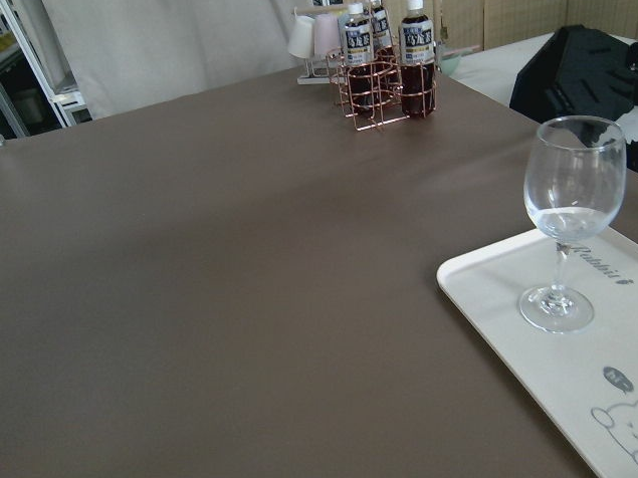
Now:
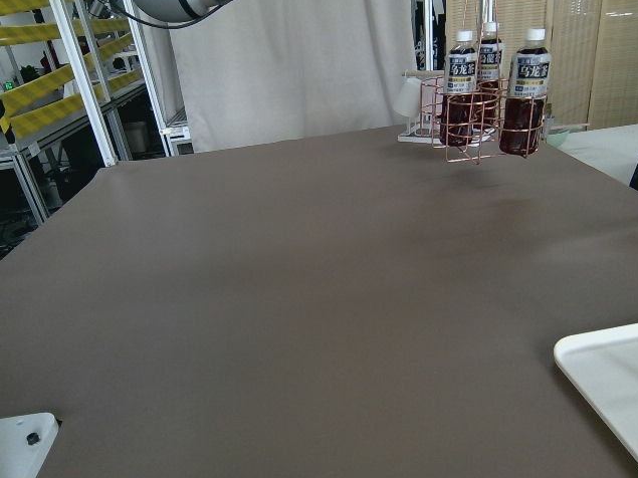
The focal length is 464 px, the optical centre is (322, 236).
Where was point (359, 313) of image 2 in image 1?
[266, 268]
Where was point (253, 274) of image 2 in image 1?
[161, 244]
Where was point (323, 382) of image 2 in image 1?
[235, 338]
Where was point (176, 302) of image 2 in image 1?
[85, 285]
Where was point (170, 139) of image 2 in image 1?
[62, 107]
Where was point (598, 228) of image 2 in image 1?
[480, 153]
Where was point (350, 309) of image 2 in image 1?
[257, 265]
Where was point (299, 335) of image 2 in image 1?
[211, 298]
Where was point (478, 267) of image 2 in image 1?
[374, 206]
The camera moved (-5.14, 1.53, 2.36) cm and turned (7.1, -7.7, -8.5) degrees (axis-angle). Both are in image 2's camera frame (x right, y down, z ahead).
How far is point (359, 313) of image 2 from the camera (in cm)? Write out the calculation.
Match in image 1: (266, 268)
Lens distortion: small
Corrected for the turn = (266, 268) rotated by (-7.1, 7.7, 8.5) degrees = (320, 322)
Shift in x = 320 − 359 = -39 px
Pixels from centre = 320 − 322 = -2 px
Depth = (focal length × move right − pixels from centre × move ahead) / shift = (464 × (-5.14) − (-2) × 2.36) / (-39) = (-2384.96 − (-4.72)) / (-39) = -2380.24 / (-39) = 61.0 cm
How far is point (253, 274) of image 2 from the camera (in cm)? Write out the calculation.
Match in image 1: (161, 244)
Lens distortion: small
Corrected for the turn = (161, 244) rotated by (-7.1, 7.7, 8.5) degrees = (224, 282)
Shift in x = 224 − 253 = -29 px
Pixels from centre = 224 − 322 = -98 px
Depth = (focal length × move right − pixels from centre × move ahead) / shift = (464 × (-5.14) − (-98) × 2.36) / (-29) = (-2384.96 − (-231.28)) / (-29) = -2153.68 / (-29) = 74.3 cm
